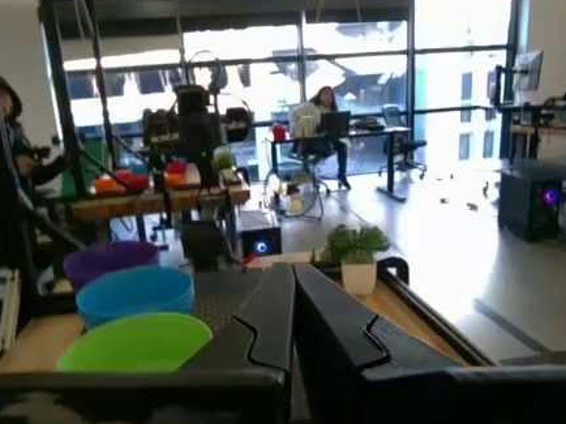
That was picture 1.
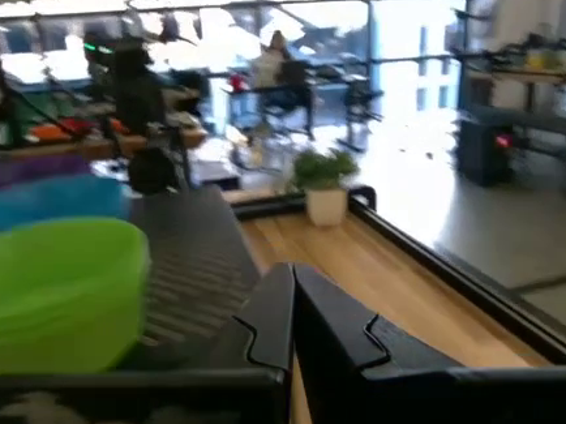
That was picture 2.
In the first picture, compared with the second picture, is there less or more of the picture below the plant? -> Less
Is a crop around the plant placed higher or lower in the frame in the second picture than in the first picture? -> Higher
